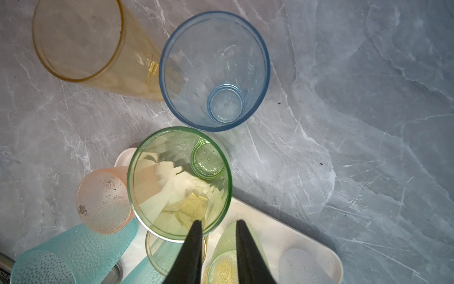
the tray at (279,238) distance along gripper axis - 0.092 meters
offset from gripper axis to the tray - right: 0.092 meters, then down: 0.153 meters
